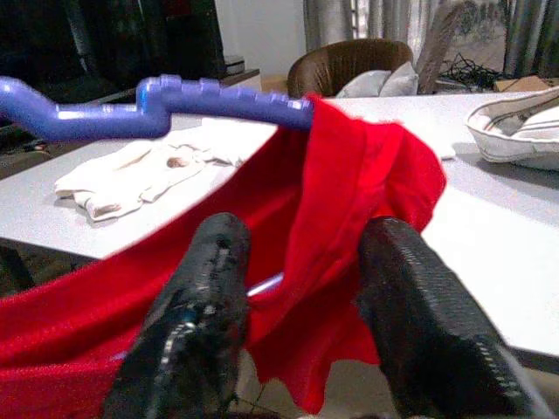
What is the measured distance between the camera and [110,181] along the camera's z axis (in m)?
0.510

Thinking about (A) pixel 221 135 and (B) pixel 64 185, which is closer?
(B) pixel 64 185

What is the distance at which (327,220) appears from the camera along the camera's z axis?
0.092 meters

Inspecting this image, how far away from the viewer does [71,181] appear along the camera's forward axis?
1.705ft

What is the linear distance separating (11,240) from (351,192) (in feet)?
1.577

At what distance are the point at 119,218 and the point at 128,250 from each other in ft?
1.183

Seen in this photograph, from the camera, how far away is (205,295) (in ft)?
0.209

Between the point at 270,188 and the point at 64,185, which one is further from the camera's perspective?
the point at 64,185

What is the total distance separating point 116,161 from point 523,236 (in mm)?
577

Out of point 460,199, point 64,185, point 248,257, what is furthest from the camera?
point 64,185

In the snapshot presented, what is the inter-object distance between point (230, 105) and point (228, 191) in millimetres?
39

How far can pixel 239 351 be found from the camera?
68 millimetres

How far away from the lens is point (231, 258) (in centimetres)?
7.6

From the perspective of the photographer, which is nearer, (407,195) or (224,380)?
(224,380)

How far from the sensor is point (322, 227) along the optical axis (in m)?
0.092

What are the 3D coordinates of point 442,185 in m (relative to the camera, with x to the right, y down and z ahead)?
(0.055, -0.007, 0.117)

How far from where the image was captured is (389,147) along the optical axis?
0.098 metres

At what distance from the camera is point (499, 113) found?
0.461m

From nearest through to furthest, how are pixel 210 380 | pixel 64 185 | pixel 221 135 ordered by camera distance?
pixel 210 380 < pixel 64 185 < pixel 221 135

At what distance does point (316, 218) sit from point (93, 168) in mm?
581

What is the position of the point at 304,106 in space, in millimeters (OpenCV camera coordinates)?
(7, -26, 93)

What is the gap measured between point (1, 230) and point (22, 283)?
0.262 metres

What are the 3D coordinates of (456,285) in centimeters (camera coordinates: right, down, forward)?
(3.3, 1.5, 6.5)
